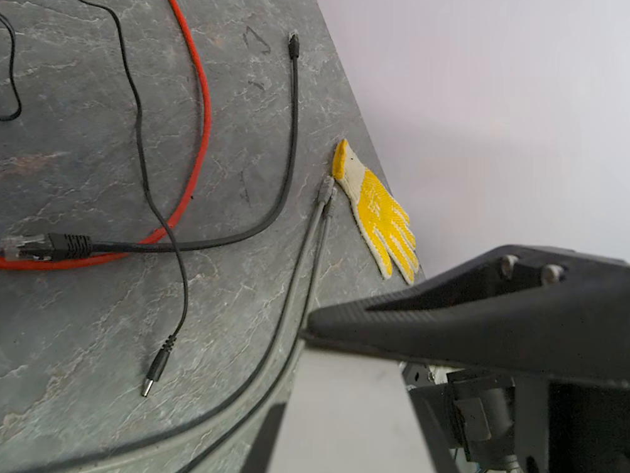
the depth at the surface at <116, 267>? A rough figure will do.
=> 287 mm
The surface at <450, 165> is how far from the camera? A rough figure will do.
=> 728 mm
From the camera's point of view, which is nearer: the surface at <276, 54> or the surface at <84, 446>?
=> The surface at <84, 446>
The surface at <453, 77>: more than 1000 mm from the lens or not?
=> No
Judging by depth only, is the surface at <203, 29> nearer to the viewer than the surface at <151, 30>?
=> No
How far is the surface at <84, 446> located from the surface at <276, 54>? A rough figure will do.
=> 429 mm
